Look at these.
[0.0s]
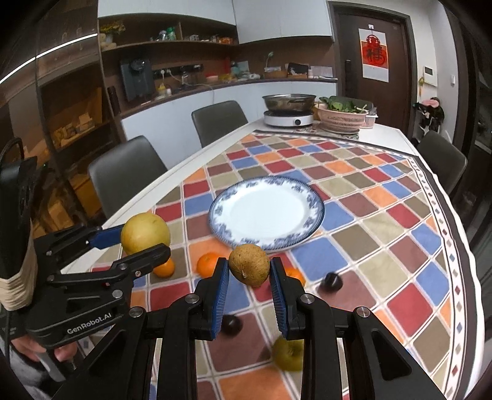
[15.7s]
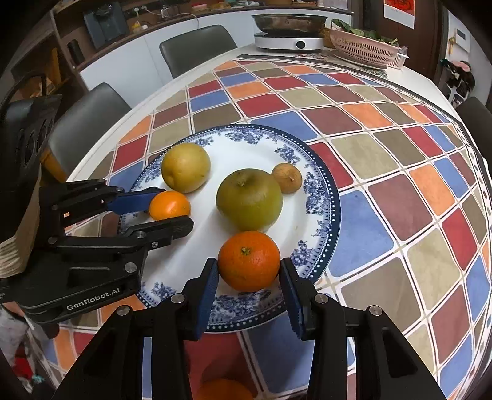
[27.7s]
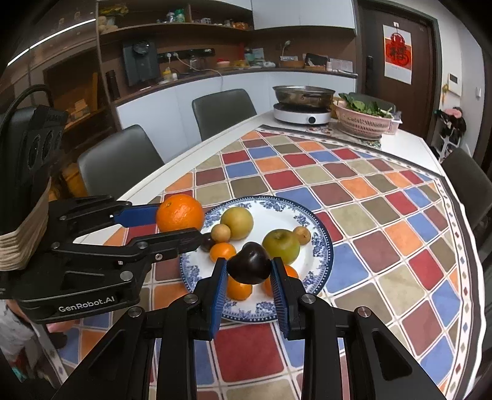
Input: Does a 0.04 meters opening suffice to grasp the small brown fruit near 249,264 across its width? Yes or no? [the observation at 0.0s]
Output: yes
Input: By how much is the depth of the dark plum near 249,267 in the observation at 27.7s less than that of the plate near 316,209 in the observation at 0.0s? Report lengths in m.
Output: 0.223 meters
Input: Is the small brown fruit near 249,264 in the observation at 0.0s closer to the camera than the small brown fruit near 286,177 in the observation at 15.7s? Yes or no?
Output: yes
